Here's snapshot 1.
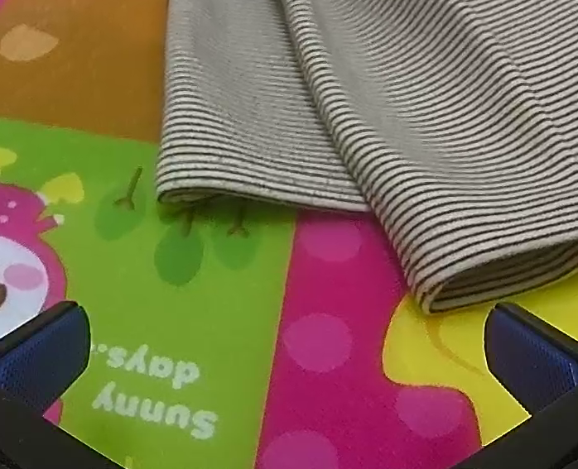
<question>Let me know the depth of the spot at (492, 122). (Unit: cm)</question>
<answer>about 24.6 centimetres</answer>
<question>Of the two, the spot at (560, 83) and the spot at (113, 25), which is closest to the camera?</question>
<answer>the spot at (560, 83)</answer>
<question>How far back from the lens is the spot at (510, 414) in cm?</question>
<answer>about 20.1 centimetres</answer>
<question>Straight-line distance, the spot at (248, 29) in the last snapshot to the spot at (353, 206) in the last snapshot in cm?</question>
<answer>about 11.7 centimetres</answer>
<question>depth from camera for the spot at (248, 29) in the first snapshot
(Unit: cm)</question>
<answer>about 29.7 centimetres</answer>
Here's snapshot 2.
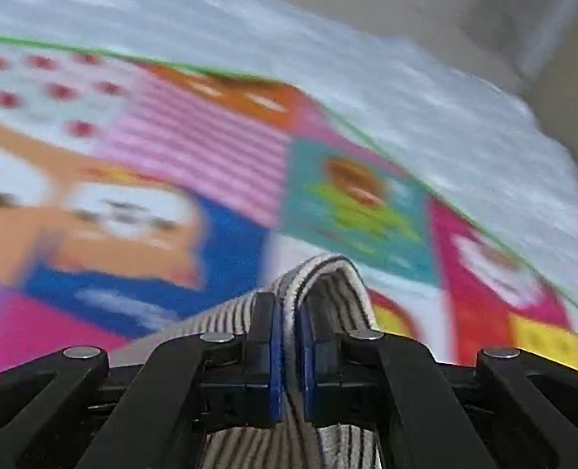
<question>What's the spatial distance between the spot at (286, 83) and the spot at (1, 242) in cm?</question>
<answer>about 51.5 centimetres</answer>
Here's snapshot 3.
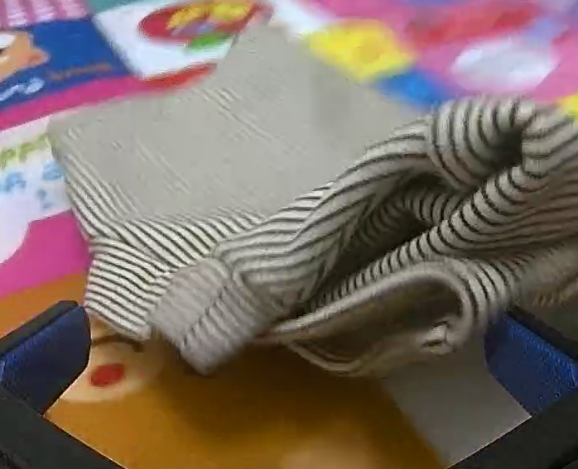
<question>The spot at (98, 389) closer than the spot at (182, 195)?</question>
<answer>yes</answer>
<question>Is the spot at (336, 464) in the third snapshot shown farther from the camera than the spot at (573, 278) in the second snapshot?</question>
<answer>no</answer>
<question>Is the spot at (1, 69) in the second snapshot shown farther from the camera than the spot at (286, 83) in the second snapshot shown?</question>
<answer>no</answer>
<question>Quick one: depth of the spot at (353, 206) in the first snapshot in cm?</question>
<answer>about 23.9 centimetres</answer>
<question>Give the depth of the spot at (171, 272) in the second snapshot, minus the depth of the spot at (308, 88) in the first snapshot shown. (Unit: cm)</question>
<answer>22.9 centimetres</answer>
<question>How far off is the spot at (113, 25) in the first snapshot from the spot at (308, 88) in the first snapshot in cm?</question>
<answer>about 11.6 centimetres</answer>
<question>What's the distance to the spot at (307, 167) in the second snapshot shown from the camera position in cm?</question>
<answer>about 71.1 centimetres</answer>
